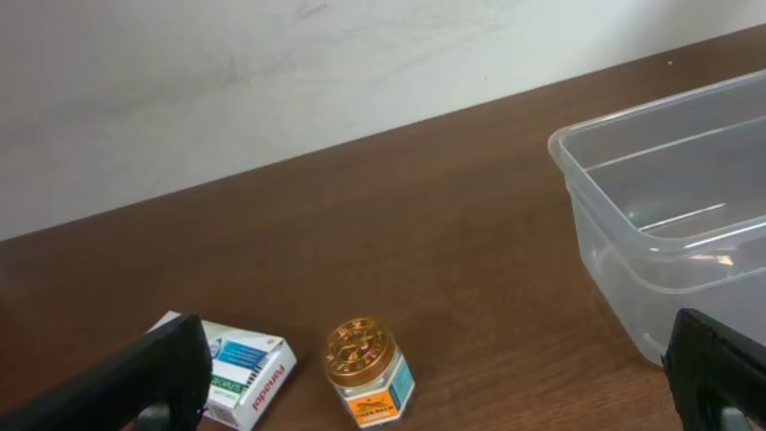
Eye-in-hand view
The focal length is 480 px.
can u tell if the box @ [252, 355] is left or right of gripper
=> left
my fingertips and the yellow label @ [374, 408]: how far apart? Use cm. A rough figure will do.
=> 20 centimetres
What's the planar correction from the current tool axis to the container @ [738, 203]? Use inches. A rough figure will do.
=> 9 inches to the right, then 4 inches down
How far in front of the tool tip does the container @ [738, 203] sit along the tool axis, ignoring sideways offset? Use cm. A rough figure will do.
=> 24 centimetres
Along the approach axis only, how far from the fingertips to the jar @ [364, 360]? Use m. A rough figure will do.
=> 0.11 metres
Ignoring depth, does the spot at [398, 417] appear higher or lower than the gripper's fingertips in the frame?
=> lower
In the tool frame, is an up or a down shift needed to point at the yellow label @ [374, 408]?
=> down
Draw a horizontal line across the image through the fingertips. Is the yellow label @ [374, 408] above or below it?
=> below
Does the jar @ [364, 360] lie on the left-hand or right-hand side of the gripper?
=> left
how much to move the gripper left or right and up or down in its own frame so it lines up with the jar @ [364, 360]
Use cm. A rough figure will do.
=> 4 centimetres to the left, then 13 centimetres down
